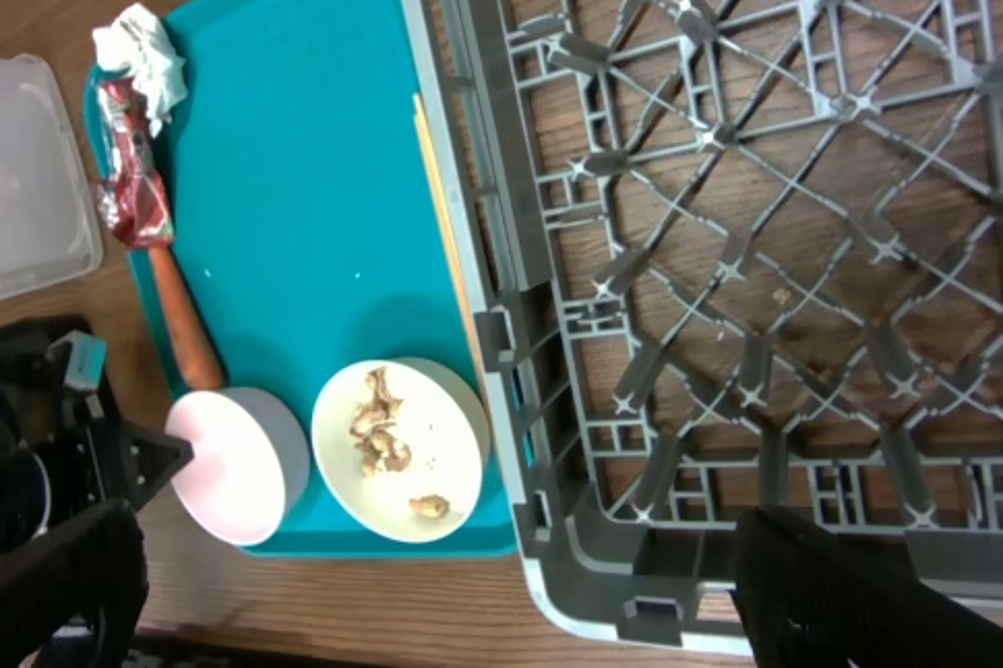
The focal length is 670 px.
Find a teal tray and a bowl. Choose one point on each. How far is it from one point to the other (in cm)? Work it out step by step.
Teal tray: pixel (309, 253), depth ≈ 47.7 cm
Bowl: pixel (240, 484), depth ≈ 51.4 cm
Gap across the image ≈ 18.5 cm
Depth gap = 51.4 - 47.7 = 3.7 cm
Distance = √(gap across the image² + depth gap²) = √(18.5² + 3.7²) = 18.9 cm
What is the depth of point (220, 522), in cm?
52.1
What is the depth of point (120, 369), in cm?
60.6
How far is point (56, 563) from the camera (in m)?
0.074
